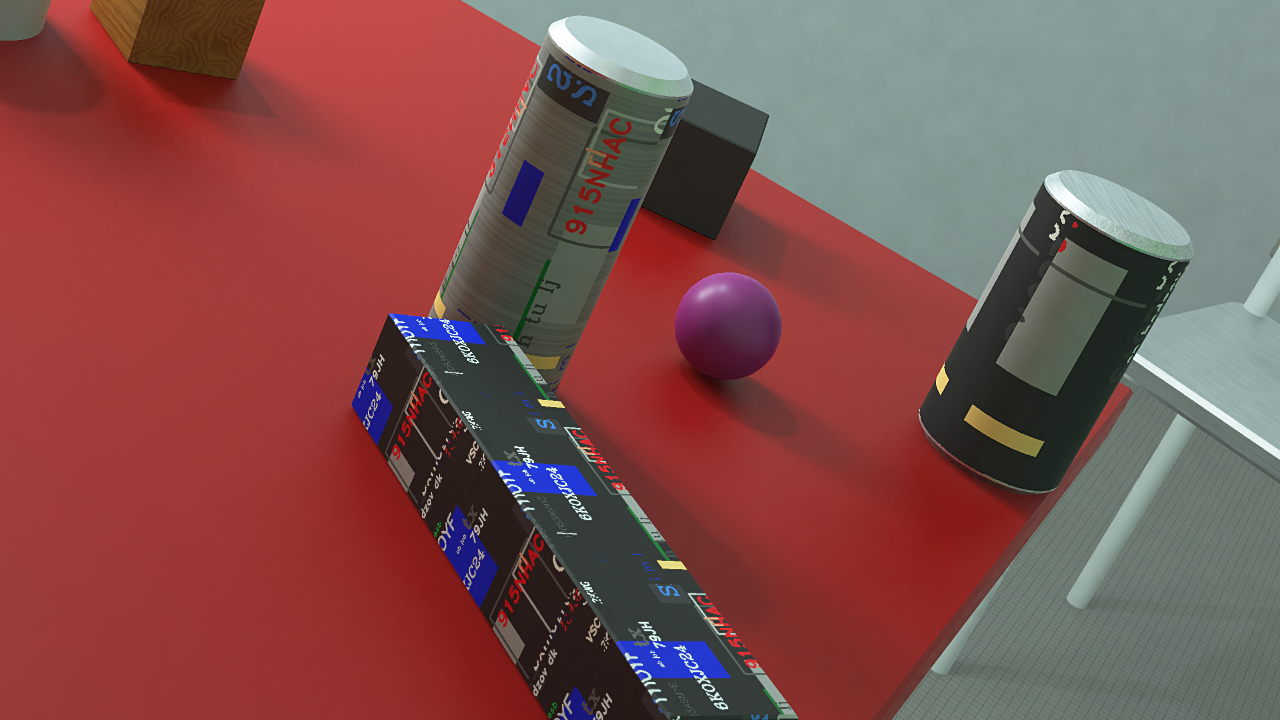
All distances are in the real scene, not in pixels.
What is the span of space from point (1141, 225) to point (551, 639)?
0.346 m

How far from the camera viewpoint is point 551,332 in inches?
28.55

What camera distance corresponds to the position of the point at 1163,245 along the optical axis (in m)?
0.813

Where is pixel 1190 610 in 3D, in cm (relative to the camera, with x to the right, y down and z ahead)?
(76.0, 34.6, 288.3)

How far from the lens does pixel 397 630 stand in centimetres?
59.9

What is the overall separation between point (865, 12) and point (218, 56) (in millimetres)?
2502

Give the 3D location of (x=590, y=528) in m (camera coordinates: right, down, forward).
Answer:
(-0.015, 0.050, 0.615)

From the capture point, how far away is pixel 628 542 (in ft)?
2.024

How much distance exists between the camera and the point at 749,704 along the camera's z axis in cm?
56.8

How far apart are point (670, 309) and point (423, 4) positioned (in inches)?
11.81

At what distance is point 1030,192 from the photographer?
11.374 feet

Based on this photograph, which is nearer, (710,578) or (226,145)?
(710,578)

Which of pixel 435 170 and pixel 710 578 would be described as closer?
pixel 710 578

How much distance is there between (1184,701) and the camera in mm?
2638

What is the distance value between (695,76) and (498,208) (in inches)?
104.35

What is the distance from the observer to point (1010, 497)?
85.7 cm

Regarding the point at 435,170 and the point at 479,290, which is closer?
the point at 479,290
